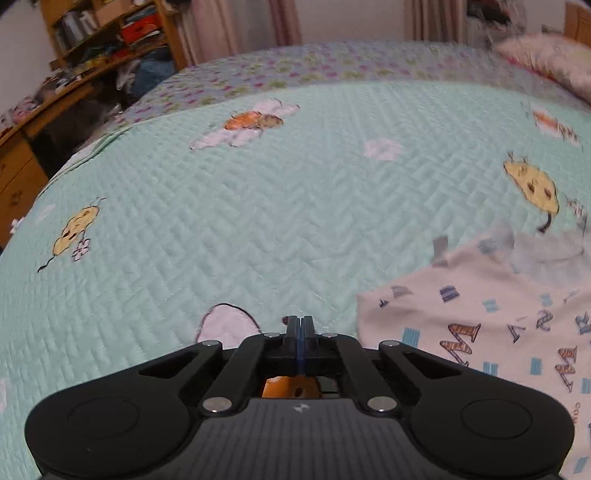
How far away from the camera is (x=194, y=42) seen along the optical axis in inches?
59.68

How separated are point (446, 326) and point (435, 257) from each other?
54 millimetres

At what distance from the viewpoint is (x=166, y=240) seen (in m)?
0.249

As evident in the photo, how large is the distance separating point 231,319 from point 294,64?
801 millimetres

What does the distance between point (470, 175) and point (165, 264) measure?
31.1 centimetres

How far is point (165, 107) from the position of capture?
65.3 cm

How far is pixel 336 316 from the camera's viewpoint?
0.559 feet

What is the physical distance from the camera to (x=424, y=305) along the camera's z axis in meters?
0.156

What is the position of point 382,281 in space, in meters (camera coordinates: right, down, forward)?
(0.059, 0.028, 0.183)

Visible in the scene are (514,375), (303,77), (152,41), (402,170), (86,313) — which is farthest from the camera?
(152,41)

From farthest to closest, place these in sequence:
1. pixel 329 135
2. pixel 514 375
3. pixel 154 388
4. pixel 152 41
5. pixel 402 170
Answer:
1. pixel 152 41
2. pixel 329 135
3. pixel 402 170
4. pixel 514 375
5. pixel 154 388

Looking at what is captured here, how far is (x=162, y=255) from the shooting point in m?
0.235

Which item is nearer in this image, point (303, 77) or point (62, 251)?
point (62, 251)

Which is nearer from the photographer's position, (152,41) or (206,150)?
(206,150)

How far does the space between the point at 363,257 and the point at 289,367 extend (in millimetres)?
123

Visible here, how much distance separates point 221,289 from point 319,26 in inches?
85.22

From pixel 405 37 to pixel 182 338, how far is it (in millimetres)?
2319

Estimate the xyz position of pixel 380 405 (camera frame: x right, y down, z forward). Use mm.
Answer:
(20, 39, 56)

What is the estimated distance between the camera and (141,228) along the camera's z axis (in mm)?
269

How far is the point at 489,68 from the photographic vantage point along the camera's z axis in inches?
25.37

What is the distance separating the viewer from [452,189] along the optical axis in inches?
9.35

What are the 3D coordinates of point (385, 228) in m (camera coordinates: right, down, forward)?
(0.072, -0.010, 0.217)

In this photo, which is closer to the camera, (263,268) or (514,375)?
(514,375)
